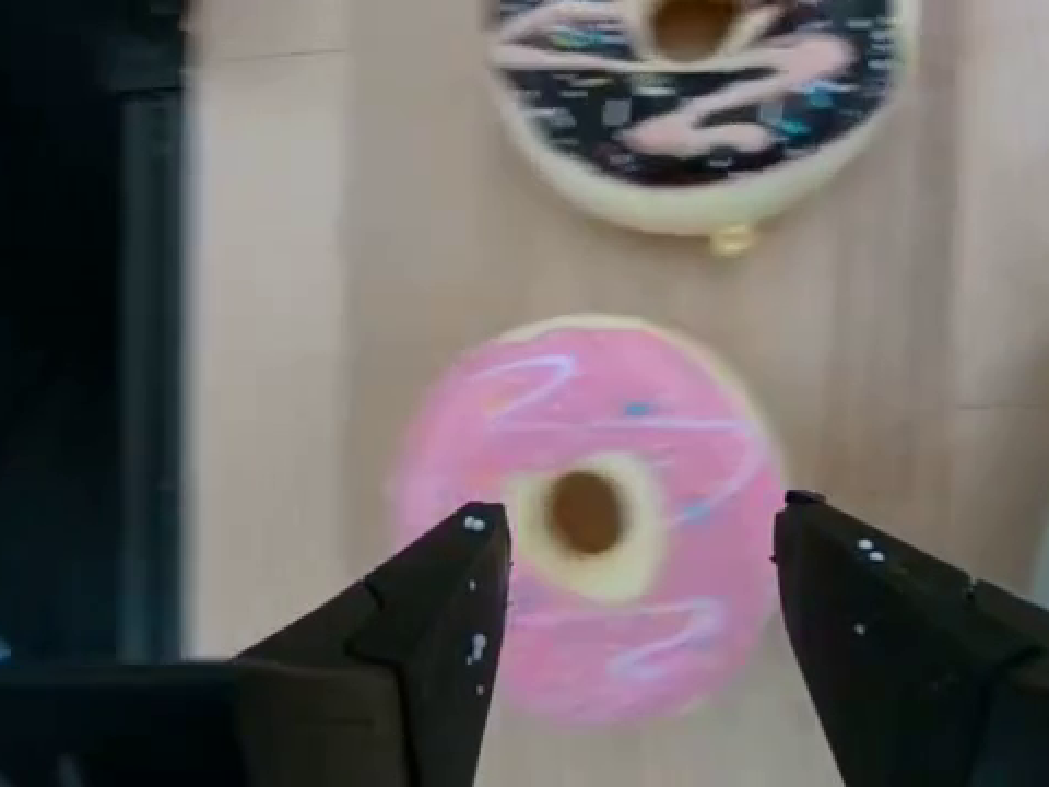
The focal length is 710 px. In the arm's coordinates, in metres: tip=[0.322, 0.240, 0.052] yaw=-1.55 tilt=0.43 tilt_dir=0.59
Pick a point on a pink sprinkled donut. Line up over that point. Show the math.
Pink sprinkled donut: at (591, 521)
Going straight down, the gripper lands at: (661, 495)
Gap right in the picture ≈ -0.014 m
Gap up in the picture ≈ -0.006 m
Picture right, in the arm's axes = (cos(yaw), sin(yaw)) = (cos(-1.55), sin(-1.55)) = (0.021, -1.000)
Picture up, in the arm's axes = (-sin(yaw), cos(yaw)) = (1.000, 0.021)
Move = gap right × picture right + gap up × picture up = -0.014 × (0.021, -1.000) + (-0.006) × (1.000, 0.021) = (-0.006, 0.014) m
Target = tip + move = (0.322, 0.240) + (-0.006, 0.014) = (0.316, 0.254) m
Length of the move = √((-0.006)² + 0.014²) = 0.015 m
Lined up already (within 0.02 m)? 0.015 < 0.02, so yes
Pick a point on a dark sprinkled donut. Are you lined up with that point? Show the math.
Dark sprinkled donut: at (691, 90)
Going straight down, the gripper lands at: (661, 495)
Gap right in the picture ≈ 0.006 m
Gap up in the picture ≈ 0.074 m
Picture right, in the arm's axes = (cos(yaw), sin(yaw)) = (cos(-1.55), sin(-1.55)) = (0.021, -1.000)
Picture up, in the arm's axes = (-sin(yaw), cos(yaw)) = (1.000, 0.021)
Move = gap right × picture right + gap up × picture up = 0.006 × (0.021, -1.000) + 0.074 × (1.000, 0.021) = (0.074, -0.004) m
Target = tip + move = (0.322, 0.240) + (0.074, -0.004) = (0.396, 0.236) m
Length of the move = √(0.074² + (-0.004)²) = 0.074 m
Lined up (within 0.02 m)? 0.074 ≥ 0.02, so no
